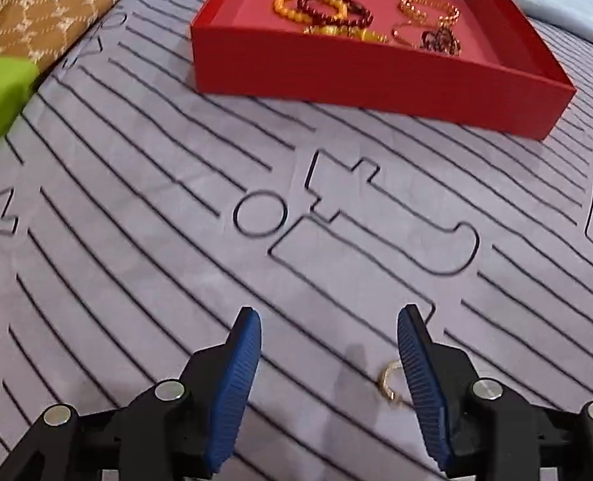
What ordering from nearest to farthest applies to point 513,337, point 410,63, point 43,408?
point 43,408 → point 513,337 → point 410,63

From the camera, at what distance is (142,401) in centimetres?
7.5

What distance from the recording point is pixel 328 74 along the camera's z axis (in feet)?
0.682

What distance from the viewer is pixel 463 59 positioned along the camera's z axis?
0.187m

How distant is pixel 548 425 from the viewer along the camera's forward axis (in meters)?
0.066

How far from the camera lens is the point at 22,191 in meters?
0.178

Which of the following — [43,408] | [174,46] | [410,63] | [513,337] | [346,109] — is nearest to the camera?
[43,408]

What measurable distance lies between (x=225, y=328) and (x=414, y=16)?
1.018 ft

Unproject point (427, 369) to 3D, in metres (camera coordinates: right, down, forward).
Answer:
(0.031, 0.031, 0.087)

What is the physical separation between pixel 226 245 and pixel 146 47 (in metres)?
0.178

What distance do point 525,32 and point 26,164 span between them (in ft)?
1.196

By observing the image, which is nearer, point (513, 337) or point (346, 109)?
point (513, 337)

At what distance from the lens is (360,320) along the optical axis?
162 millimetres

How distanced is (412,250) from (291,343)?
0.072 m

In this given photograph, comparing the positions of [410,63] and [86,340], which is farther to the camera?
[410,63]

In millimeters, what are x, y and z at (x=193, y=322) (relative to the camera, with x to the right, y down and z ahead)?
(-42, 34, 156)

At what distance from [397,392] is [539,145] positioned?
0.196m

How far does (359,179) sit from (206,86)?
10.8 centimetres

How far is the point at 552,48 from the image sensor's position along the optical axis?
319 mm

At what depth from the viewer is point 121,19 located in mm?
271

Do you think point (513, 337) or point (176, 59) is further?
point (176, 59)

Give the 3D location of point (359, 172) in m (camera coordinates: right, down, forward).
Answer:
(0.033, -0.035, 0.202)

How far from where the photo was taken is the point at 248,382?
10.7cm
